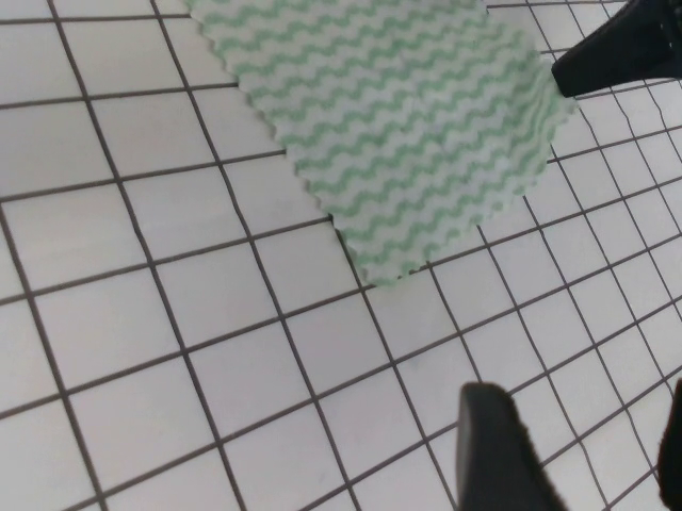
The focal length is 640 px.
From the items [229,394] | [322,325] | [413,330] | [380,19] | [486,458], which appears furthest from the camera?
[380,19]

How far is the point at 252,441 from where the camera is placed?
0.267 m

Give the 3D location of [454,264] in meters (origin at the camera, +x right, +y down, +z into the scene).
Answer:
(0.065, 0.000, 0.354)

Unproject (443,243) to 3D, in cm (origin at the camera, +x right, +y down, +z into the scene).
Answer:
(5.9, -1.2, 35.6)

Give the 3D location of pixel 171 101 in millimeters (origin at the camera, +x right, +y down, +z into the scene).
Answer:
(-78, -77, 303)

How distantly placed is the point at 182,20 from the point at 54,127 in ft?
0.297

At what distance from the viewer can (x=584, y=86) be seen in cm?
39.0

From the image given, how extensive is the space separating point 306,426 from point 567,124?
0.293 meters

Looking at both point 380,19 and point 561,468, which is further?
point 380,19

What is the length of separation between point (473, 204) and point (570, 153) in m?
0.107

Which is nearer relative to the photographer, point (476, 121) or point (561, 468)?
point (561, 468)

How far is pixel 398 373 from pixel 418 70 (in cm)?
18.9

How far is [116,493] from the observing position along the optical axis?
0.776ft

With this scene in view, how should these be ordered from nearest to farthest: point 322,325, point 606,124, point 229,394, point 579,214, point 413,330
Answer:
1. point 229,394
2. point 322,325
3. point 413,330
4. point 579,214
5. point 606,124

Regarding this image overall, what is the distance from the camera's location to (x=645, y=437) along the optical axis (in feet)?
1.253

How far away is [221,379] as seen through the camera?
0.269 meters

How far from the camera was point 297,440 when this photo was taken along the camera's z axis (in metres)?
0.277

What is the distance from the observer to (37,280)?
0.814ft

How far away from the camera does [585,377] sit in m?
0.374

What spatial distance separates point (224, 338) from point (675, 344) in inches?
12.11

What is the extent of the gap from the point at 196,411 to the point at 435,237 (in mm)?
163

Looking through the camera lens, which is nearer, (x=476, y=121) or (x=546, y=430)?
(x=546, y=430)

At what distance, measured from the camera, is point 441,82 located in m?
0.399
